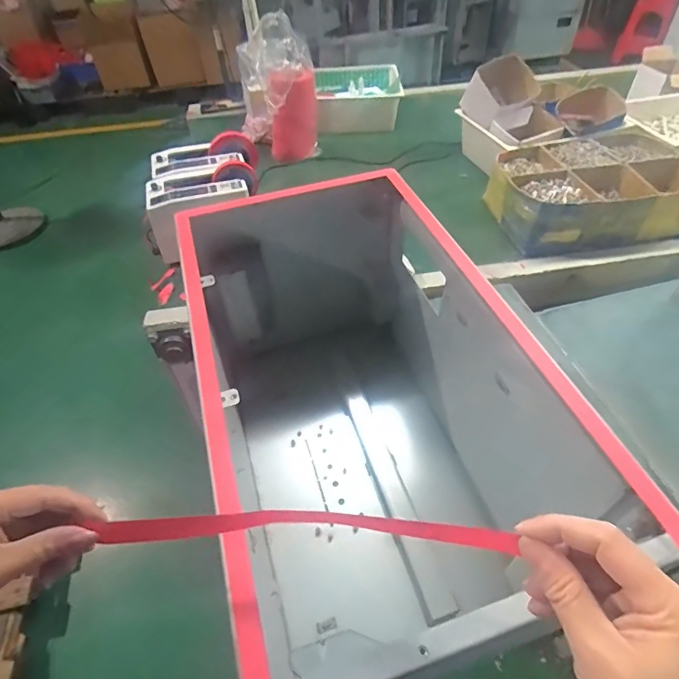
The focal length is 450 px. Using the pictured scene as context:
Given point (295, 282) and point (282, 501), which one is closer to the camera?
point (282, 501)

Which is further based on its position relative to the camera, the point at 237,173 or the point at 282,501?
the point at 237,173

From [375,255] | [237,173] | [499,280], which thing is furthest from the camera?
[237,173]

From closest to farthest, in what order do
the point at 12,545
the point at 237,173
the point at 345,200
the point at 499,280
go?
the point at 12,545
the point at 345,200
the point at 499,280
the point at 237,173

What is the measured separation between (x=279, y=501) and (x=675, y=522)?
0.47m

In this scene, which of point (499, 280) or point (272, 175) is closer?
point (499, 280)

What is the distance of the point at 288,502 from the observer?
0.64 metres

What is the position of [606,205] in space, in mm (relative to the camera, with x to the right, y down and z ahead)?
(527, -265, 889)

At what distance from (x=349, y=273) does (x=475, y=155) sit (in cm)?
76.8

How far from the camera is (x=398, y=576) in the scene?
1.920 ft

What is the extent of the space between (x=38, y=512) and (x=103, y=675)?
1177mm

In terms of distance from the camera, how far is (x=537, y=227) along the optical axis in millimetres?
933

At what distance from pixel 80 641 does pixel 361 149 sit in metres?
1.58

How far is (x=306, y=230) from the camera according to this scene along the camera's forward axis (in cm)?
66.5

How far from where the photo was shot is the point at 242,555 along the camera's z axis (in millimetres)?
297

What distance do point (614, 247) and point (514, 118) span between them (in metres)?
0.46

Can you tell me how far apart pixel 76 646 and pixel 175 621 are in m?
0.25

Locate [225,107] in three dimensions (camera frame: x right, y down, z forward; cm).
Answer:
(-40.4, -82.6, 159.7)

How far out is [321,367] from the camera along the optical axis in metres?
0.81

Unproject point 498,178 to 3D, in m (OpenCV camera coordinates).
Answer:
(0.354, -0.359, 1.004)

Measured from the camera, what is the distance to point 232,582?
287 mm

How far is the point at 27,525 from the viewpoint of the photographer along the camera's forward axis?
11.09 inches

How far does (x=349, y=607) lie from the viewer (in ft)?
1.91
